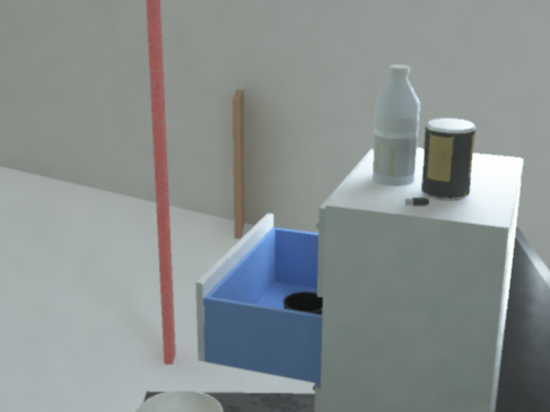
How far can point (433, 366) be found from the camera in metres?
1.18

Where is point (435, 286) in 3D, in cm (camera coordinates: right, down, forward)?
(23.2, 11.6, 113.3)

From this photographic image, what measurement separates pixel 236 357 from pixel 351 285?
0.26 metres

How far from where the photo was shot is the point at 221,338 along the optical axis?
1.30m

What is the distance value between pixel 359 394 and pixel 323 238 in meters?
0.26

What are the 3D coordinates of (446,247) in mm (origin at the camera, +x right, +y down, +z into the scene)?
(243, 59, 1108)

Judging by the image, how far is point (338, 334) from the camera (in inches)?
47.80

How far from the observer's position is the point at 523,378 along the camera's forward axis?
1.53 meters

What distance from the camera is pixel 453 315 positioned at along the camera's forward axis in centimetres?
113.8

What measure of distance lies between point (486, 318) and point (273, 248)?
556 millimetres

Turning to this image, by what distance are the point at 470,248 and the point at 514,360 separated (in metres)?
0.60

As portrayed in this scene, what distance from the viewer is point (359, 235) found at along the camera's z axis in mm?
1147

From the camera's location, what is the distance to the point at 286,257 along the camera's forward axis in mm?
1587

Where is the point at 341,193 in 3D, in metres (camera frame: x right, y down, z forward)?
(0.102, -0.019, 1.201)

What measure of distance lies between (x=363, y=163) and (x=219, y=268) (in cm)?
30.5

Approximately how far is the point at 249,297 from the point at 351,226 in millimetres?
392

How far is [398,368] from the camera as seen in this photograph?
1.20 m

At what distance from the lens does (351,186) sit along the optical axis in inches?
48.50
